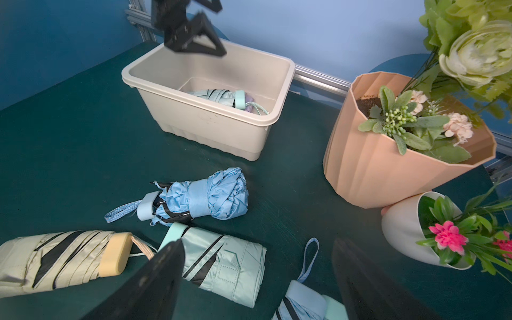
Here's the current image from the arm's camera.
how much left or right till im lined up with the blue umbrella @ [216, 196]
Answer: 6.7 cm left
How far to the side of the end effector does the ribbed peach flower pot @ [376, 177] lie?
Answer: 18.7 cm right
Depth reading at the blue umbrella @ [216, 196]?
Answer: 29.5 cm
How far away along the pointing direction is the ribbed peach flower pot @ [376, 177] from the gripper fingertips?
Answer: 17.5 cm
